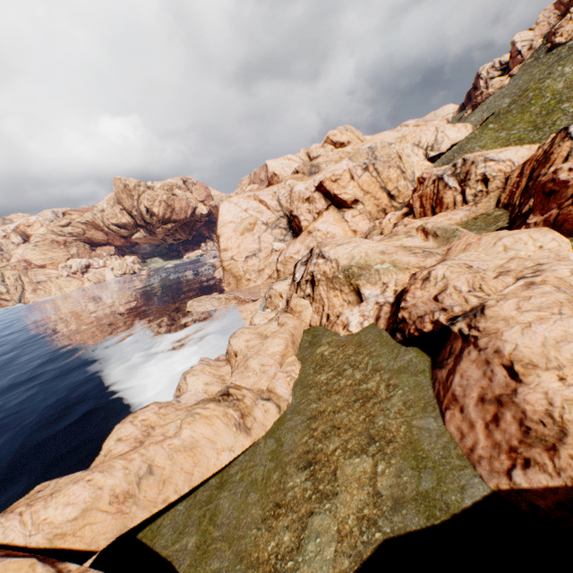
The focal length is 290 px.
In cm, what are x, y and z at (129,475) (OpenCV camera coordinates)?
(-645, 778, 1177)

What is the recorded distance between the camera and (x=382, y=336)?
1953 centimetres

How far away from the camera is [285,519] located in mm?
10992

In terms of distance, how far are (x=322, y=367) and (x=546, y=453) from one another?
12868 mm

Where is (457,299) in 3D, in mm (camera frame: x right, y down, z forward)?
(8488, 646, 14258)

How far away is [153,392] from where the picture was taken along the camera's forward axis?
2694cm

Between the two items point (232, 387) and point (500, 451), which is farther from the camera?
point (232, 387)

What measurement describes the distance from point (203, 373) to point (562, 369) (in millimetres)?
22382

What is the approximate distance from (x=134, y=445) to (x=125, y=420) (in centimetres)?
260

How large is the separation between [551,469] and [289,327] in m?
19.2

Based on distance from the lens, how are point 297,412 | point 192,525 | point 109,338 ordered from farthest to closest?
1. point 109,338
2. point 297,412
3. point 192,525

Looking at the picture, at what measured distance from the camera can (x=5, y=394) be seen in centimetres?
3419

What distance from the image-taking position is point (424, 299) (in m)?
16.3

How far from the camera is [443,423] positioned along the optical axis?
11891 mm

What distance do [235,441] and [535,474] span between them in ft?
40.6

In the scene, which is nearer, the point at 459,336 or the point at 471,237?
the point at 459,336

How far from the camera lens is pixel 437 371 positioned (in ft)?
46.7

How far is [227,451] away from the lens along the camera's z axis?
48.4 feet

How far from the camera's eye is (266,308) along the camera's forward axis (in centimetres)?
3847

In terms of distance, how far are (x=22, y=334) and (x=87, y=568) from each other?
7681 centimetres

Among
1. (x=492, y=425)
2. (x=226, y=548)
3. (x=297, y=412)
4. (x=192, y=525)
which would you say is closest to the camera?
(x=492, y=425)

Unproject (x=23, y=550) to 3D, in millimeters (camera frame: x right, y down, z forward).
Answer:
(-8907, 8937, 9711)
